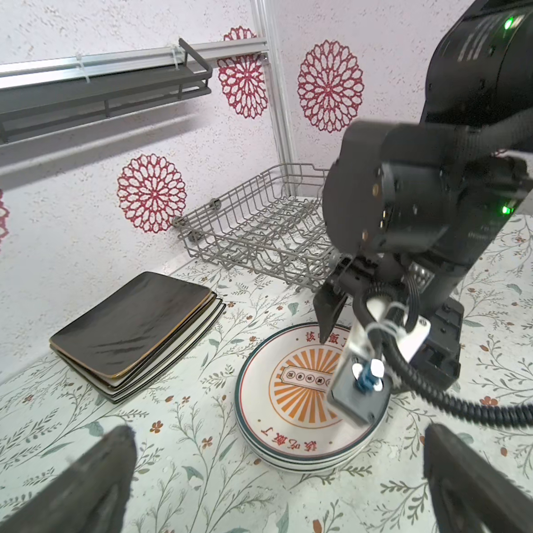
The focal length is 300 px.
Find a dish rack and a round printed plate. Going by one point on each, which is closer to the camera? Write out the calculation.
Dish rack: pixel (256, 228), depth ≈ 84.0 cm
Round printed plate: pixel (286, 416), depth ≈ 35.0 cm
Depths: 35.0 < 84.0
Answer: round printed plate
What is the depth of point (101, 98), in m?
0.495
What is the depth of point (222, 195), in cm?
83.9
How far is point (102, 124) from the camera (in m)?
0.618
